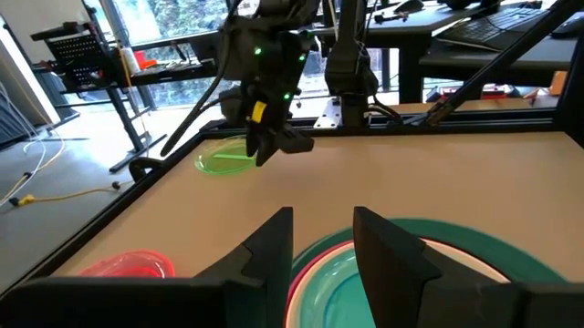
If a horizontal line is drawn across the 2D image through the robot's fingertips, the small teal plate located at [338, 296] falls below it.
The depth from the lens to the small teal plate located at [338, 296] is 0.261 m.
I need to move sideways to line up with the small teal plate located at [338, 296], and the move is 0.028 m right.
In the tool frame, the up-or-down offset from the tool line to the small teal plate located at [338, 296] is 0.142 m down.
